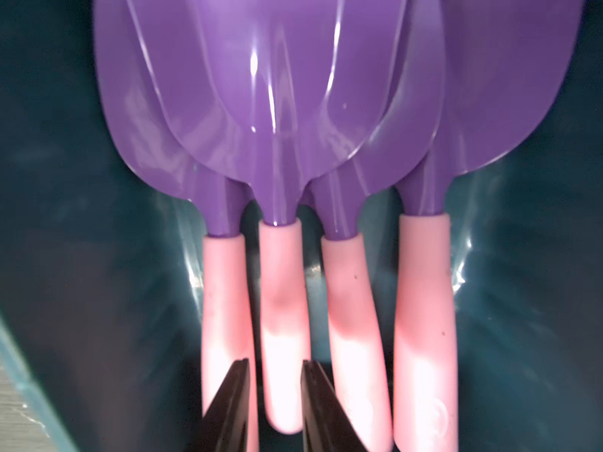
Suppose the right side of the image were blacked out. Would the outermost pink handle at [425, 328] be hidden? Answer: yes
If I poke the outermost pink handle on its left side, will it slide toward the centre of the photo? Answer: no
